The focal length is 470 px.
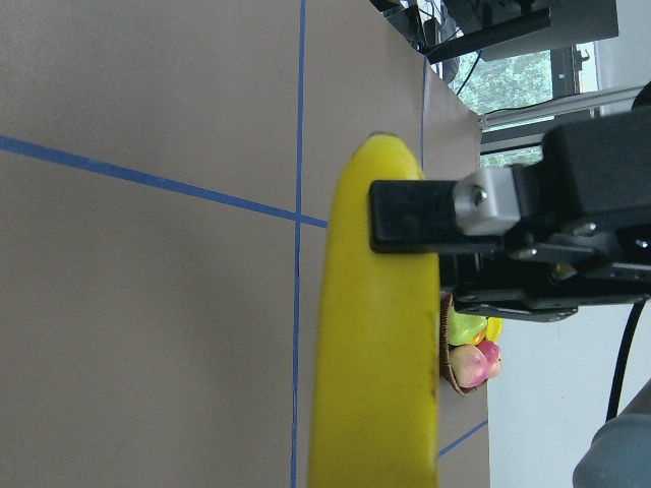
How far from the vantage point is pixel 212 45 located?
486 millimetres

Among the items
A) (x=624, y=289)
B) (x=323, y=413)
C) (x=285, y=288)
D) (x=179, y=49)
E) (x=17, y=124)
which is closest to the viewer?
(x=323, y=413)

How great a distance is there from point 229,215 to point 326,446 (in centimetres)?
37.3

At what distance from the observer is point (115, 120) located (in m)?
0.392

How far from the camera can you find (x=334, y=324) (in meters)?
0.155

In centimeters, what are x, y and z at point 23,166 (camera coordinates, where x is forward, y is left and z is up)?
(33.2, 21.3, 5.6)

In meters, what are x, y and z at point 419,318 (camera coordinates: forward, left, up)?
(0.154, -0.031, -0.024)

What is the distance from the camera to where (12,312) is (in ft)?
1.052

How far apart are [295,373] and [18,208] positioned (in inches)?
13.87

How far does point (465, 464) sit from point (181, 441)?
0.810 metres

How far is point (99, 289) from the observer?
1.222 ft

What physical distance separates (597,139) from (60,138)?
0.358 meters

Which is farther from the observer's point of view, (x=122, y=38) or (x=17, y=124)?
(x=122, y=38)

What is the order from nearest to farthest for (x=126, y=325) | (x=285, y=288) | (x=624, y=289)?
(x=624, y=289), (x=126, y=325), (x=285, y=288)

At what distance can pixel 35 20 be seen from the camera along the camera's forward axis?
0.342 m

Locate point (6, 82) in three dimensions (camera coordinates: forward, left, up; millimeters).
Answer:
(325, 221, 113)

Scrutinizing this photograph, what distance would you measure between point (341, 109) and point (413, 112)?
270 mm

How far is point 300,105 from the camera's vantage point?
608 mm

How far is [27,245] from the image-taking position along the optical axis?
331 mm

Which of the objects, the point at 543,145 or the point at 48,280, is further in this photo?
the point at 48,280

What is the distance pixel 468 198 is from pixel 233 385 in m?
0.399

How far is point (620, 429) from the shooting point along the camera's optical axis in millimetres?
286

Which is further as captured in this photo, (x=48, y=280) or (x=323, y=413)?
(x=48, y=280)
